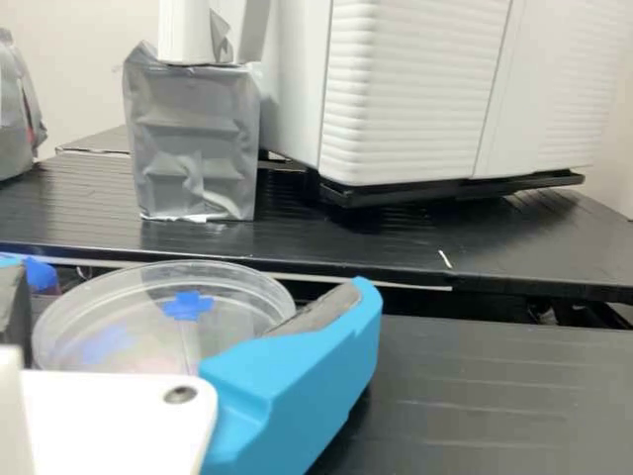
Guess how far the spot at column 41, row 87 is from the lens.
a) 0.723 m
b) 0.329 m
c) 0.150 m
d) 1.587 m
a) 0.723 m
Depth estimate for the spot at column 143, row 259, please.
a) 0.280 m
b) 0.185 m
a) 0.280 m
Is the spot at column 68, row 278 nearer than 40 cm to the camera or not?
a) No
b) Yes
b) Yes
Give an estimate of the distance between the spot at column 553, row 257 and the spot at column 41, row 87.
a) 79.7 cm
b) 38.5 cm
a) 79.7 cm
